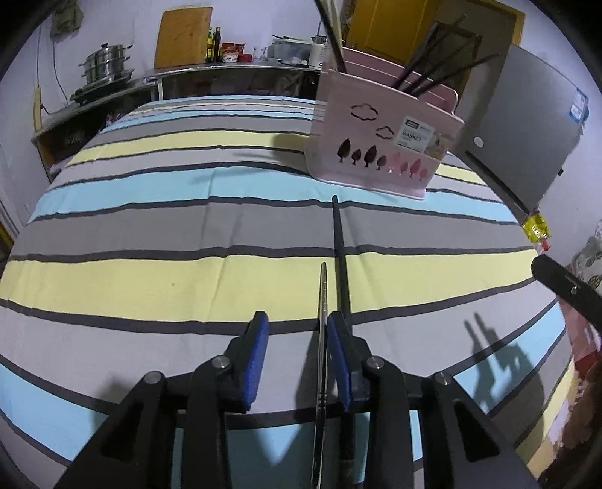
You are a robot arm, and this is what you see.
I'm trying to figure out if point (338, 333) or the long black plastic chopstick @ (341, 263) is closer to the camera. Which?
A) point (338, 333) B) the long black plastic chopstick @ (341, 263)

A

Distance of the desk @ (151, 282) from the lens?
A) 4.9 inches B) 2.3 inches C) 1.1 inches D) 0.5 inches

A

Identify the one closer to the camera: the thin silver metal chopstick @ (323, 293) or the pink plastic utensil basket @ (380, 151).
A) the thin silver metal chopstick B) the pink plastic utensil basket

A

How far is the pink plastic utensil basket @ (380, 151) from the desk @ (151, 282)?
A) 4.3 inches B) 8.7 inches C) 2.1 inches D) 1.0 inches

B

Which one is farther, camera-wise: point (173, 311) or point (233, 438)?
A) point (233, 438) B) point (173, 311)

B

Judging from the image, how far is the long black plastic chopstick @ (341, 263) from the thin silver metal chopstick @ (323, 293)?
A) 2.2 inches B) 0.6 inches C) 4.3 inches D) 1.1 inches

D

